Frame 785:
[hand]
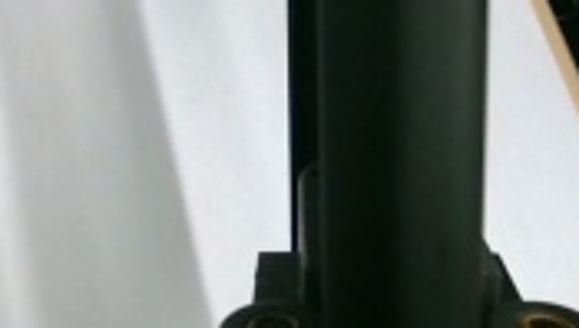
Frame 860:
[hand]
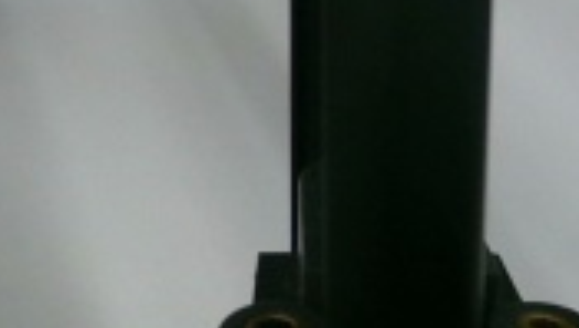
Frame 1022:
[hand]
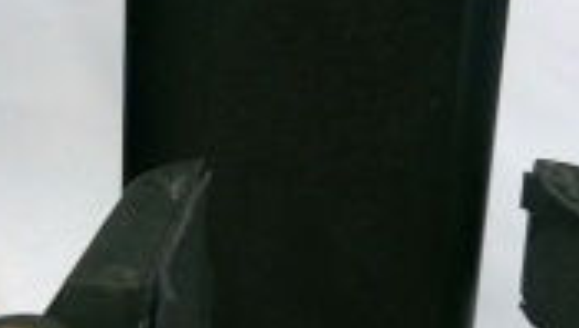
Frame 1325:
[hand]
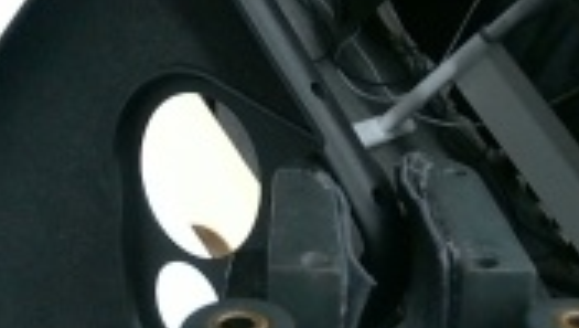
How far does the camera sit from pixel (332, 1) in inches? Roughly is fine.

81

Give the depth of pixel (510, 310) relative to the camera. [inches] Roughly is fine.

3

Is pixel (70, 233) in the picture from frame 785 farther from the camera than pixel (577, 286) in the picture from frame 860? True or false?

False

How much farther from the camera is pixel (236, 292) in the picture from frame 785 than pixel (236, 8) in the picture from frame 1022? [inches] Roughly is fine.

3

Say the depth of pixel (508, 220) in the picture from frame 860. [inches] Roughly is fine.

9

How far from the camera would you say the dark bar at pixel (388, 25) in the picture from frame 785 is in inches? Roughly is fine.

2

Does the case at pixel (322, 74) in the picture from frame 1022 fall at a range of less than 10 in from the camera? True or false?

True

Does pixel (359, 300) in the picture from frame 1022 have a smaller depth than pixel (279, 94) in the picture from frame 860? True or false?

True

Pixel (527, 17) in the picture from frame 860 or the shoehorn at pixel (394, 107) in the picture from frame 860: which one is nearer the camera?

shoehorn at pixel (394, 107) in the picture from frame 860

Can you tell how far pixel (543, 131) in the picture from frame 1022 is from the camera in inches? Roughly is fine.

13

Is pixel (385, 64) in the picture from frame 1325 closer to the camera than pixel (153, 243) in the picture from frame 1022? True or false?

False

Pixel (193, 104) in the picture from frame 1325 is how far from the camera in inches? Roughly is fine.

21

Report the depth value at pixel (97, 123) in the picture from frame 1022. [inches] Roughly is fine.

11

